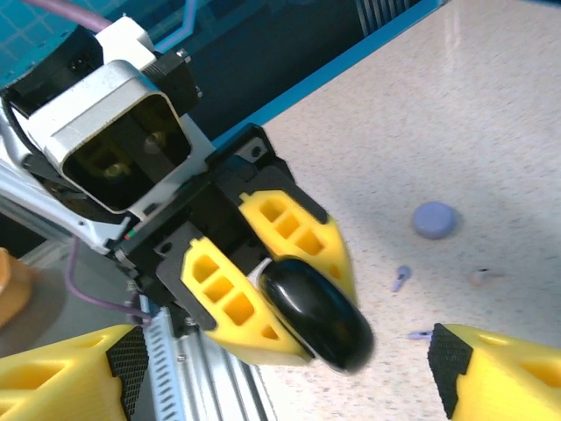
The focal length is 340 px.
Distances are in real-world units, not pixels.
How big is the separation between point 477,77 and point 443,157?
177 mm

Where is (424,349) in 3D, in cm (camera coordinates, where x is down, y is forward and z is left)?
(14.3, 36.0, -15.1)

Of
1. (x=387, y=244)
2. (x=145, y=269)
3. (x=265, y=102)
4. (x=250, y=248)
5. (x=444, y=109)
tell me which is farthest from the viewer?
(x=265, y=102)

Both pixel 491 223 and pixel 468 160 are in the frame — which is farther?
pixel 468 160

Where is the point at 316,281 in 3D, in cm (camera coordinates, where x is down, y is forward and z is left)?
(2.2, 11.1, -1.1)

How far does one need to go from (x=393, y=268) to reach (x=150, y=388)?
36.4cm

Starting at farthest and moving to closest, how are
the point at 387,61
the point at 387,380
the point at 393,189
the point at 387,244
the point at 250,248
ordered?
the point at 387,61 > the point at 393,189 > the point at 387,244 > the point at 387,380 > the point at 250,248

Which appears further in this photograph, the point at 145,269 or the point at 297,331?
the point at 145,269

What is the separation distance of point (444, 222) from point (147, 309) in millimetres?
459

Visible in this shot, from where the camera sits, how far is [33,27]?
499 millimetres

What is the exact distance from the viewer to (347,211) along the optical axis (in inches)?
19.85

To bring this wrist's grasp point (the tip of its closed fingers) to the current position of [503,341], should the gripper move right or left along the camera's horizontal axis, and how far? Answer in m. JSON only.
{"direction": "right", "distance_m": 0.048}

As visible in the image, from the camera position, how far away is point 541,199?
40.1cm

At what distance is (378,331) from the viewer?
38.9 centimetres

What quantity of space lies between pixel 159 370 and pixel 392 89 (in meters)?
0.595

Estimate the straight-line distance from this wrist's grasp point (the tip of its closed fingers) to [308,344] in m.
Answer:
0.023

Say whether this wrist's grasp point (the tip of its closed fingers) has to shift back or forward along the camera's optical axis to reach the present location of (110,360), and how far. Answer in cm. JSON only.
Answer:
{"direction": "back", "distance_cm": 1.7}

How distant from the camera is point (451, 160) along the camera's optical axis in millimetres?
483

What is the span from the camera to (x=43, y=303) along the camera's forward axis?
67.5 cm

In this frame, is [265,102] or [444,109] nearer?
[444,109]

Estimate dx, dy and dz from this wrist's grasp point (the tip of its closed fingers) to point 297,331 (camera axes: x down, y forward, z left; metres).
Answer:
(0.004, 0.019, -0.004)

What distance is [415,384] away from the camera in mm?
345

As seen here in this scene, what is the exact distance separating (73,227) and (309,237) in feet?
1.245

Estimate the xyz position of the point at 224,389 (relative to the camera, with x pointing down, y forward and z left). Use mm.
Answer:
(217, 422, 70)

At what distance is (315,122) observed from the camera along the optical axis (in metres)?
0.657

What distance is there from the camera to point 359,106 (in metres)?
0.630

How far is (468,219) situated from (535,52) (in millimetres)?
330
